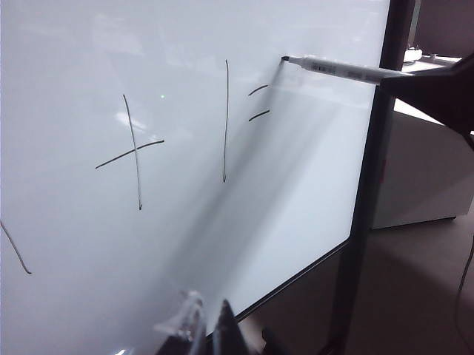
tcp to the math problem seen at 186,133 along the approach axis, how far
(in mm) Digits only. 229
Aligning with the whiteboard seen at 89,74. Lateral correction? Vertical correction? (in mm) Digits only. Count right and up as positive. [-103, 27]
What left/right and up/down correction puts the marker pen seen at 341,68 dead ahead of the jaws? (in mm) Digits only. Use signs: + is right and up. [103, 13]
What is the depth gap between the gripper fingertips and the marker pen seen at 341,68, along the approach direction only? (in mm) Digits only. 281
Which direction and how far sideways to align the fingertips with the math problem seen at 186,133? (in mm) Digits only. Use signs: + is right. -46
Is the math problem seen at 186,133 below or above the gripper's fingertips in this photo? above
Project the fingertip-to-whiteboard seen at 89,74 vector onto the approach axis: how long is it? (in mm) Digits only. 183
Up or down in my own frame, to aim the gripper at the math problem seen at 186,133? down
